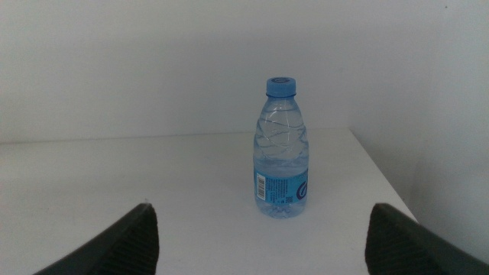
The gripper needs to line up with the bottle; what side-to-side move does that take? (Unit: cm) Reply in plain English.
Maybe 3.3 centimetres to the right.
Tell me the distance between the camera and the bottle. (Unit: cm) Reply in plain English.
Close to 39.0 centimetres.
